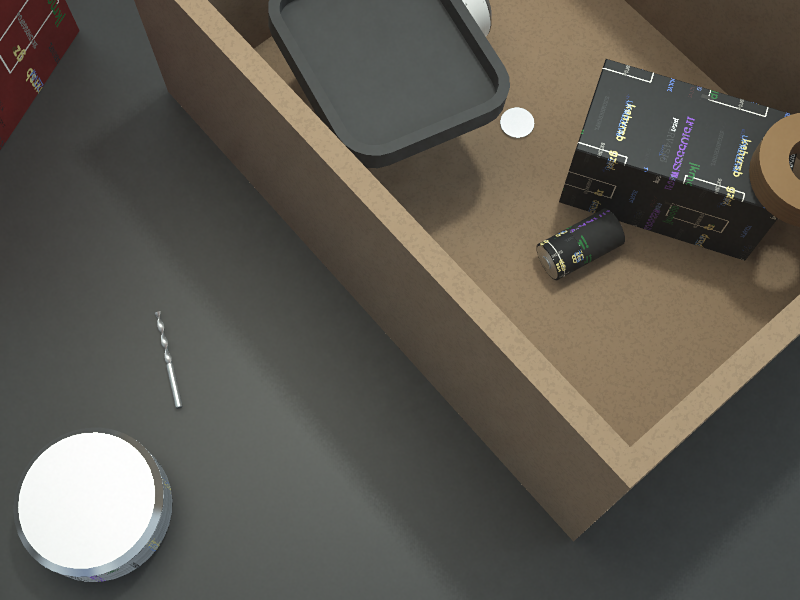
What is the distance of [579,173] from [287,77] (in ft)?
0.707

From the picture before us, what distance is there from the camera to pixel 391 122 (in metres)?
0.653

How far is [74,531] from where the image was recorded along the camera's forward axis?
0.622 meters

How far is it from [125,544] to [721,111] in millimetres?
429

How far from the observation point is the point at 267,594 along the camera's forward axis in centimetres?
64.5

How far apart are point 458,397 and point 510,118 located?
20.6cm

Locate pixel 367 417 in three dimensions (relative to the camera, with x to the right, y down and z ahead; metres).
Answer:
(-0.020, 0.072, 0.681)

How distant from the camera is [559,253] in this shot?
0.688m

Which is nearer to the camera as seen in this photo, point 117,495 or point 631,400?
point 117,495

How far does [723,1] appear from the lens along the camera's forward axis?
0.696 metres

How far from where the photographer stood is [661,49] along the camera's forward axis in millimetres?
768

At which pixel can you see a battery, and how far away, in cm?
(580, 244), 69.0 cm

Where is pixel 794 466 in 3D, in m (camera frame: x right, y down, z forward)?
(0.238, 0.101, 0.671)

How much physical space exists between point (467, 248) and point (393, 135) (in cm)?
10.4

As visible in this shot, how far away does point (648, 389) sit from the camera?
0.685 metres

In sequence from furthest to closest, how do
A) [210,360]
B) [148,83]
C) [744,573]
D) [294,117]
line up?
[148,83]
[210,360]
[744,573]
[294,117]

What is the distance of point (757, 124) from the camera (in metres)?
0.664

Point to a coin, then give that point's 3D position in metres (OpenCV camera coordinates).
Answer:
(517, 123), at (0.079, -0.118, 0.746)

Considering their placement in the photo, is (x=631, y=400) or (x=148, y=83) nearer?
(x=631, y=400)
